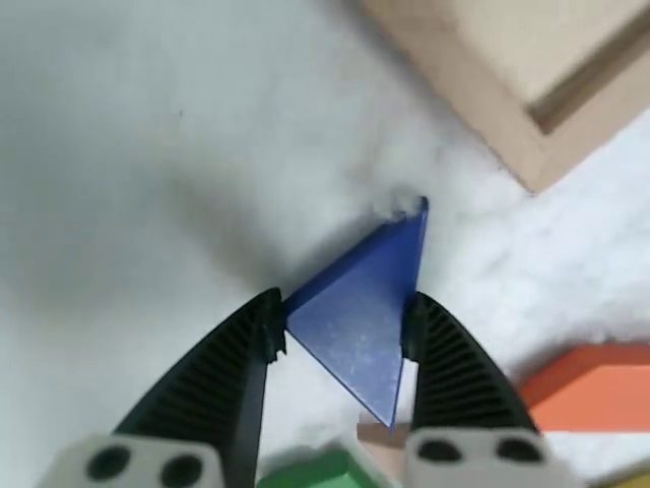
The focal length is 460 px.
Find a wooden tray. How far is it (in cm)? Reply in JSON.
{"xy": [546, 76], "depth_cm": 11.5}
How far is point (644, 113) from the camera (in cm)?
11.9
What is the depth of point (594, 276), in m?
0.136
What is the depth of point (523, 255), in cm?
13.4
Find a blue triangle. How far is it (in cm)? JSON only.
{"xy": [346, 314], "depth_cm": 12.8}
